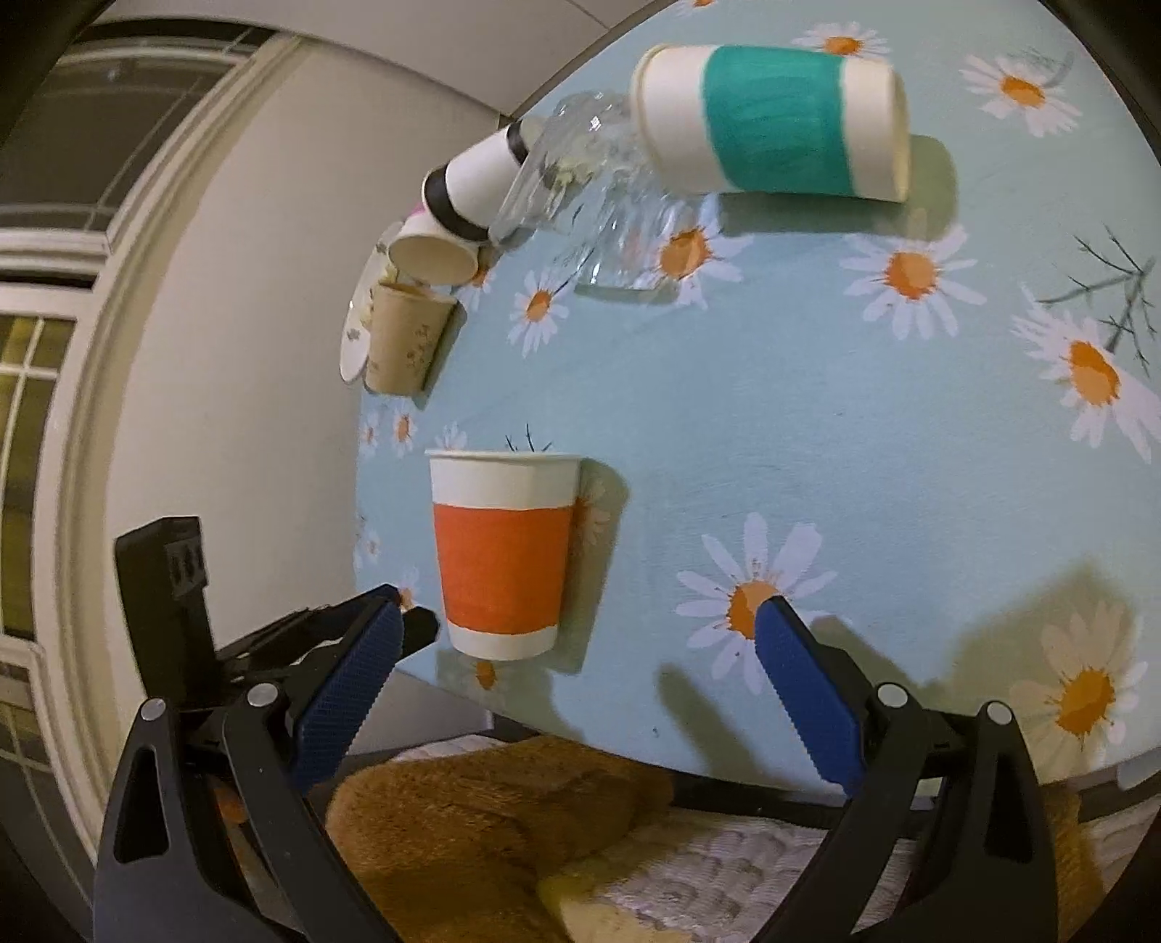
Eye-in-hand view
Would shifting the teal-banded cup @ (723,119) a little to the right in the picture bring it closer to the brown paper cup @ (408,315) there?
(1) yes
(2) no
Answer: 2
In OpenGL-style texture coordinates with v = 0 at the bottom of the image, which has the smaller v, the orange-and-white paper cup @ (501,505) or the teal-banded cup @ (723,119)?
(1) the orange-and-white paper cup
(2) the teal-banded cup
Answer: 1
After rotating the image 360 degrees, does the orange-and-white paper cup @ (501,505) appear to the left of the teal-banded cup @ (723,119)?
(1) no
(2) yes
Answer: 2
